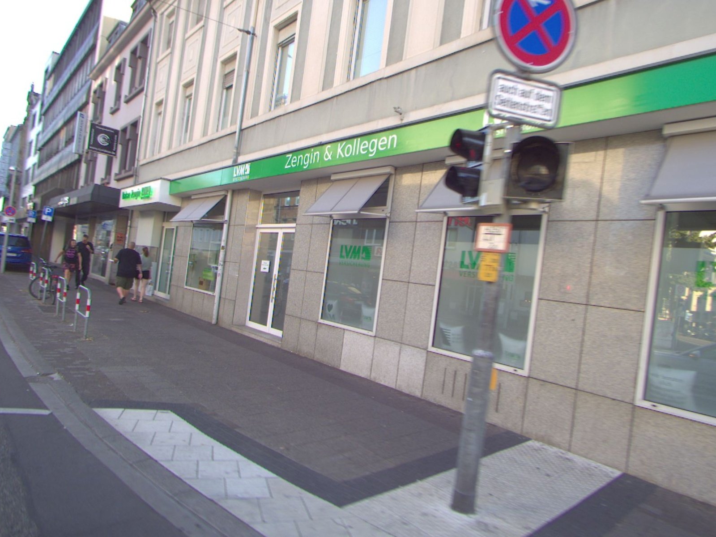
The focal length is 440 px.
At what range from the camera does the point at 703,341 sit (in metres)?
3.91

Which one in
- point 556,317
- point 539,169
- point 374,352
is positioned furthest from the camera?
point 374,352

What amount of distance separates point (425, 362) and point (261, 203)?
6.19m

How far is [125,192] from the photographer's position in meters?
16.0

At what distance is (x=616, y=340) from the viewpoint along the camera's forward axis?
14.4 ft

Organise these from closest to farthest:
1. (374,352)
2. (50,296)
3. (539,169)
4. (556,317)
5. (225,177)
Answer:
1. (539,169)
2. (556,317)
3. (374,352)
4. (225,177)
5. (50,296)

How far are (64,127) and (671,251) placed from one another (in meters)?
40.1

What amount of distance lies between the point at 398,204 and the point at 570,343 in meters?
3.17

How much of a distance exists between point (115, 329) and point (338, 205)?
5.51m

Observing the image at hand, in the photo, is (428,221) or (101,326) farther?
(101,326)

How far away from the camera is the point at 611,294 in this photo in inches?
176

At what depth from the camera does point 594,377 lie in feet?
14.8

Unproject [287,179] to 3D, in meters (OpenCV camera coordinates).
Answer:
(-1.39, -1.70, 8.83)

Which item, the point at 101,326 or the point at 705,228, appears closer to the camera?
the point at 705,228

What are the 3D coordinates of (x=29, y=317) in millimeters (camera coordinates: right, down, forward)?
(-6804, 983, 9162)

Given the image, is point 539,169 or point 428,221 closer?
point 539,169

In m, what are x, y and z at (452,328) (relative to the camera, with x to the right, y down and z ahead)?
(1.32, 0.81, 6.13)

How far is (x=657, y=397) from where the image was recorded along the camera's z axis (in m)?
4.15

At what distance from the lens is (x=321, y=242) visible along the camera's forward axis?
8155 millimetres

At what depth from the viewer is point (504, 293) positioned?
10.4 feet

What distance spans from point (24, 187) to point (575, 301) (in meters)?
64.1

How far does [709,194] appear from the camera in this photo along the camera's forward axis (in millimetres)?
3499

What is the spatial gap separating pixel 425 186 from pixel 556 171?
3547 millimetres
